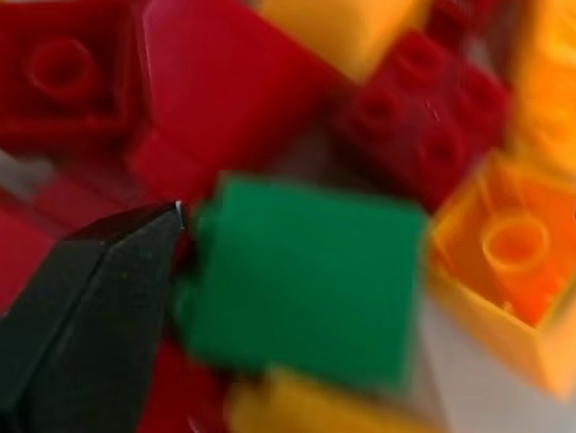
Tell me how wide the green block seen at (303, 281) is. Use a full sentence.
The physical width of the green block seen at (303, 281) comes out to 3.8 centimetres.

